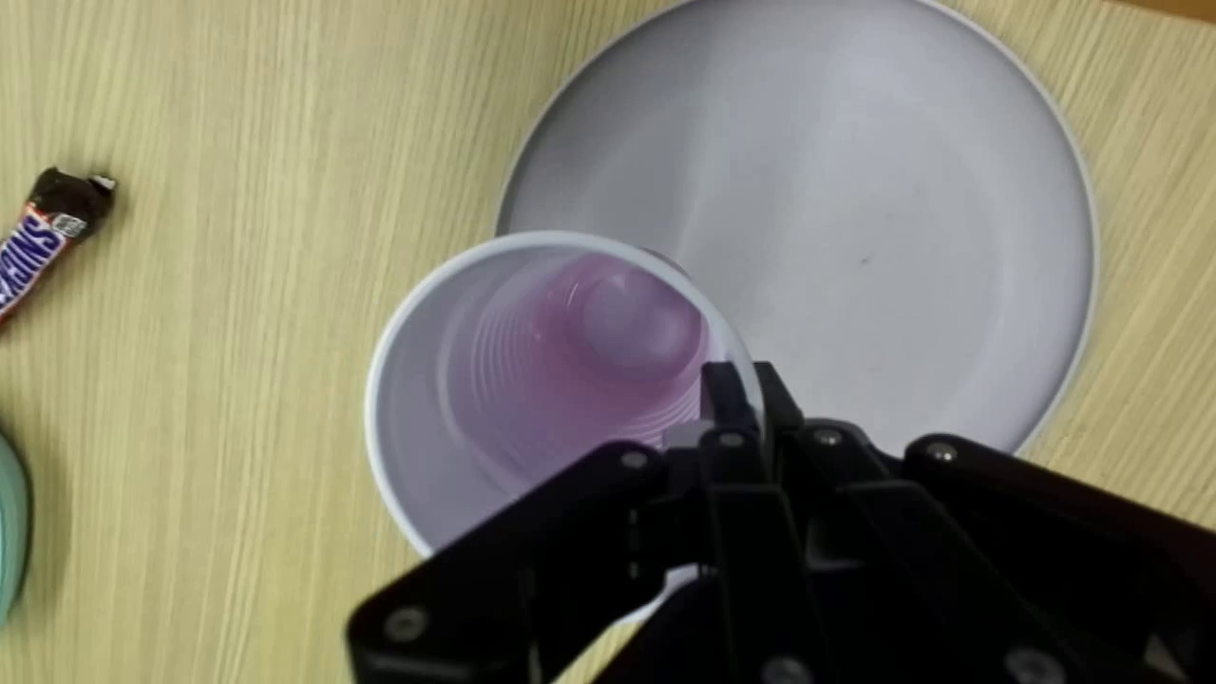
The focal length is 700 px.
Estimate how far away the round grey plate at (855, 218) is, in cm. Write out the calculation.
Actual span ≈ 24.8 cm
Edge pixels: (603, 51), (1088, 332)
Span in the image = sqrt((1088 - 603)^2 + (332 - 51)^2) = 561 px
Distance = focal length * actual span / span in the image = 700 * 24.8 / 561 = 30.9 cm
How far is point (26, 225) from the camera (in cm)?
34.8
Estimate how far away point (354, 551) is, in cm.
40.0
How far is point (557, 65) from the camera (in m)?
0.31
